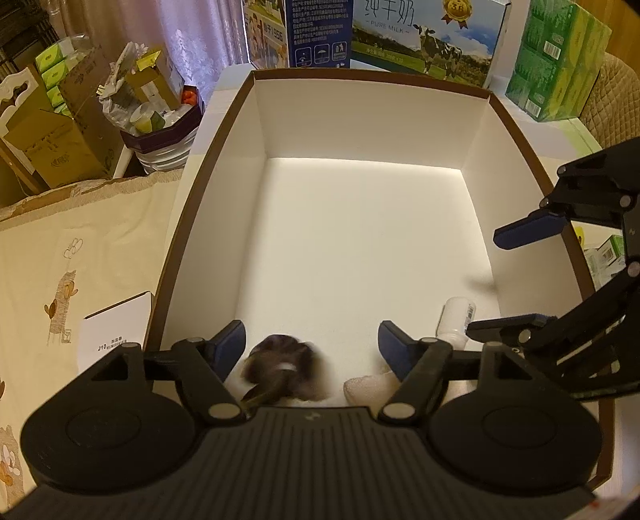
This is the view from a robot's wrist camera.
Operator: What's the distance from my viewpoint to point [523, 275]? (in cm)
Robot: 20.2 centimetres
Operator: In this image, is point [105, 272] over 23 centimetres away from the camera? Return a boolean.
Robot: true
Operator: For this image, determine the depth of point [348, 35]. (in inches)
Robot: 12.3 inches
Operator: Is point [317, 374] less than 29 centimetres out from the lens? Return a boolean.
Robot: true
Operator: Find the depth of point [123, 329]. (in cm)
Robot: 31.4 centimetres
